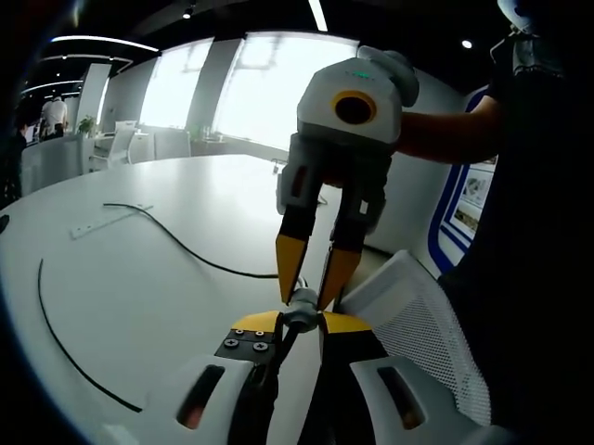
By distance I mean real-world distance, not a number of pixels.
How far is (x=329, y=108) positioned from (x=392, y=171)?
91.34 inches

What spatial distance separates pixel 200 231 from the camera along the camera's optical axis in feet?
1.513

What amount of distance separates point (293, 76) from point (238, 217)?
2.457 metres

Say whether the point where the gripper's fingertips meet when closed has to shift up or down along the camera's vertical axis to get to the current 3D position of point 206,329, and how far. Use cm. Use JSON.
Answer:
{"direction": "down", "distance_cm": 9.6}

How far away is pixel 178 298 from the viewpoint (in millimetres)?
261

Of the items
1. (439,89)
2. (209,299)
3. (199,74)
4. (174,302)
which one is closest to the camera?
(174,302)

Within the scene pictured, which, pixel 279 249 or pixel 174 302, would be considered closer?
pixel 279 249

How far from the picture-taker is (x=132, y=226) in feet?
1.199

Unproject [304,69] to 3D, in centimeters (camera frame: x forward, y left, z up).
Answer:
(200.6, -6.3, 206.3)

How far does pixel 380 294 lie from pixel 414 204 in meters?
2.238

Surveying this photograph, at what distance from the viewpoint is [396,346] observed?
0.214 metres

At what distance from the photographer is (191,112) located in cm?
261.0

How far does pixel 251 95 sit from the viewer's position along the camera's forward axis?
2.322 m

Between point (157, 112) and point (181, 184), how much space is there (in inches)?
155.13

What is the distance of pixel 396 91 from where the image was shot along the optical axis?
3.66 inches

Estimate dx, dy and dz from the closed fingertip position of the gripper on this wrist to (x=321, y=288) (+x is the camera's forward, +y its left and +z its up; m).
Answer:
(0.017, -0.012, 0.013)

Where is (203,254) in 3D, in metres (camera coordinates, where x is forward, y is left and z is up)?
(0.388, 0.210, -0.065)

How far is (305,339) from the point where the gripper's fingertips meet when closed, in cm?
20.0

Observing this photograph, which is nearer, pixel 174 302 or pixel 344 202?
pixel 344 202

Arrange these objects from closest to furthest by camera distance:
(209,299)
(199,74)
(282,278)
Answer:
(282,278), (209,299), (199,74)

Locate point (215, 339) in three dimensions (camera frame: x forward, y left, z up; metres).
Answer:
(0.225, 0.120, -0.164)

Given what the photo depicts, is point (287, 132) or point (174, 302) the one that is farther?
point (287, 132)

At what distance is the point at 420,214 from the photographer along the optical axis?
83.79 inches

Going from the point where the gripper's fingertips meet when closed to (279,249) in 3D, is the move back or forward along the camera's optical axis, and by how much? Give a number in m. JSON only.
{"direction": "forward", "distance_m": 0.020}

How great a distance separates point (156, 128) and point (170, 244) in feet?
13.783

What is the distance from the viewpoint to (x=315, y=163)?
5.75 inches

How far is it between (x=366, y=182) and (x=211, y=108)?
3.328m
